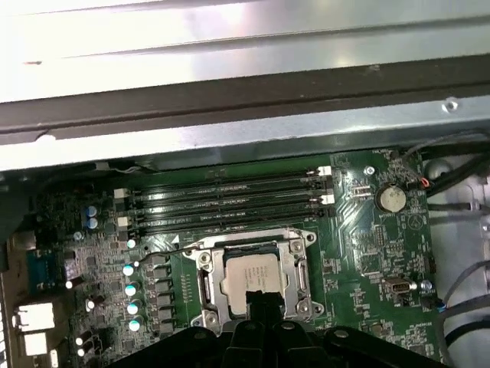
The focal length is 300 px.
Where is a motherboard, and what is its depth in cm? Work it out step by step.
Location: (325, 230)
Opposite edges: (29, 274), (431, 253)
Apparent size = √((431 - 29)² + (274 - 253)²) = 403 px
True size ≈ 30.4 cm
Distance from the camera = focal length · true size / apparent size = 300 · 30.4 / 403 = 22.6 cm
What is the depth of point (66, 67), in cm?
25.5
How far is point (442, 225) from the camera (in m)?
0.252
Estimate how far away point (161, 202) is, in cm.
23.0
